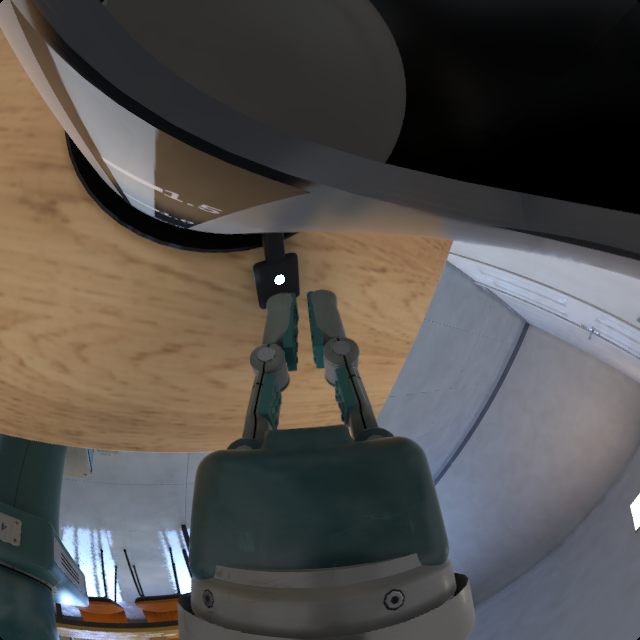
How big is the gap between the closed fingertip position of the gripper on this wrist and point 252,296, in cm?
6.8

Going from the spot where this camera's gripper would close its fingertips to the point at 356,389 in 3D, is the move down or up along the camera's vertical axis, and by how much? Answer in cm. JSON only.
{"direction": "down", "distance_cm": 2.2}

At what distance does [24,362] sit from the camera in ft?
0.324

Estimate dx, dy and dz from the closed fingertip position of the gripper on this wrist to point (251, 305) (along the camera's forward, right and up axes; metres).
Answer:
(0.057, -0.038, 0.010)

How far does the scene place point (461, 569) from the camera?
305.6 centimetres

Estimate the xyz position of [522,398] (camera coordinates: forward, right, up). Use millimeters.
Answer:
(3250, 3117, -1208)

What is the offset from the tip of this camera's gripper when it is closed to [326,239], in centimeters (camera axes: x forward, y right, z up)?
(6.7, 1.2, 5.7)

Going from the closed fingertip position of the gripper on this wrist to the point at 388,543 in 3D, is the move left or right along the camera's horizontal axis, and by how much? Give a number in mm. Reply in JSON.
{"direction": "right", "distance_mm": 21}

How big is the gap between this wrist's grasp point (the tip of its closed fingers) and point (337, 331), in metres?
0.023

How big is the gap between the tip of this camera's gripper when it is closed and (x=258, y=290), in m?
0.038

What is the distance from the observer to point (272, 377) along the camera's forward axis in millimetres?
88

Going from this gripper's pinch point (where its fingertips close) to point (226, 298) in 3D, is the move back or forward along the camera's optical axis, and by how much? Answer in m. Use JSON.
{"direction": "forward", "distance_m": 0.046}

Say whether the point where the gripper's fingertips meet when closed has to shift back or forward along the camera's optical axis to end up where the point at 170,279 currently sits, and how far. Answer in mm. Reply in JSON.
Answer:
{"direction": "forward", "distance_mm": 22}

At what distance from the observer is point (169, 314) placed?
0.490 ft

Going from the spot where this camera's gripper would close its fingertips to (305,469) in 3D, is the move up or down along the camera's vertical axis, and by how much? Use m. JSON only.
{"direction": "down", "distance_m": 0.032}

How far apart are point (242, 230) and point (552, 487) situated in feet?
16.226

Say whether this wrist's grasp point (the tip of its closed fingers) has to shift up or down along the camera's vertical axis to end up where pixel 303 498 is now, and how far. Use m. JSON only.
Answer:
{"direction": "down", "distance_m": 0.036}

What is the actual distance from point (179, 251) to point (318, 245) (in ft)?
0.307

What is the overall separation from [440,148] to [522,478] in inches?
193.25

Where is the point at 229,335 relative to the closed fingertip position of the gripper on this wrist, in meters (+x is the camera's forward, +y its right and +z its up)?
(0.057, -0.054, -0.010)
